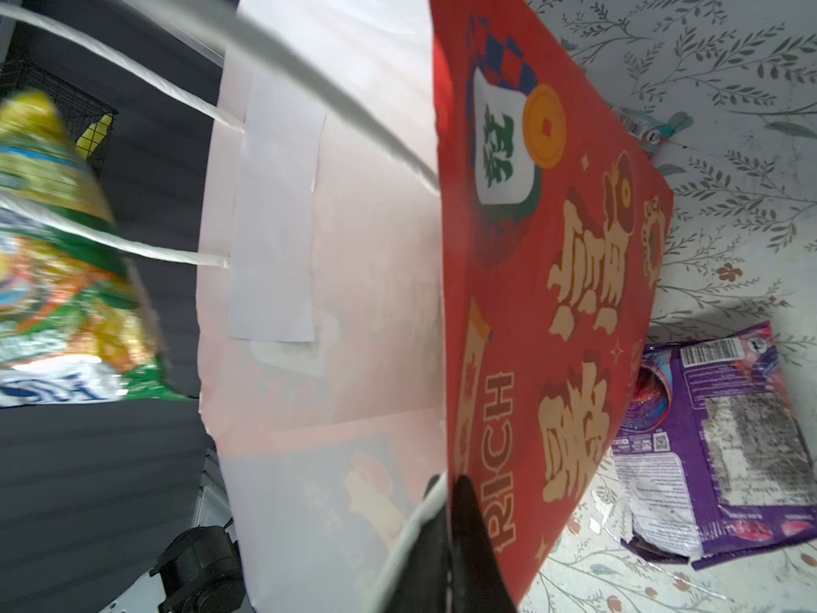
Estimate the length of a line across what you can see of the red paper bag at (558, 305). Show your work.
True span ≈ 12.6 cm
Edges: (549, 32), (566, 520)
Apparent span = sqrt((566 - 549)^2 + (520 - 32)^2) = 488 px
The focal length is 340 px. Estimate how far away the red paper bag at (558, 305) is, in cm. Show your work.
Depth = focal length * true span / apparent span = 340 * 12.6 / 488 = 8.8 cm
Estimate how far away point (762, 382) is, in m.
0.225
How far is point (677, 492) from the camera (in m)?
0.233
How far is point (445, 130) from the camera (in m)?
0.054
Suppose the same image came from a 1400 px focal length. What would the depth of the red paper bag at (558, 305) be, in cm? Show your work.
Depth = focal length * true span / apparent span = 1400 * 12.6 / 488 = 36.1 cm
